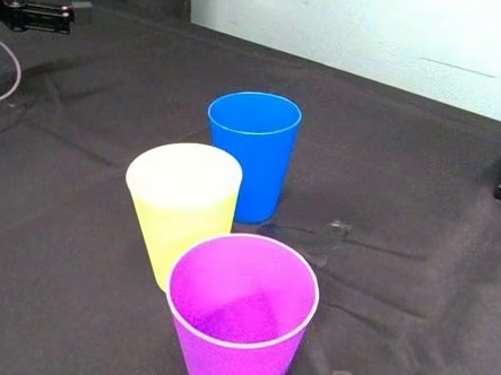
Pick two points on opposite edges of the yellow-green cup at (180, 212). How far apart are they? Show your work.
True size: about 5.5 cm
Endpoints: (140, 224), (237, 196)
Size in the image = sqrt((237 - 140)^2 + (224 - 196)^2) = 101 px
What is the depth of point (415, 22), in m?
0.732
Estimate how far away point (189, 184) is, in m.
0.274
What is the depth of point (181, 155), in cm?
26.8
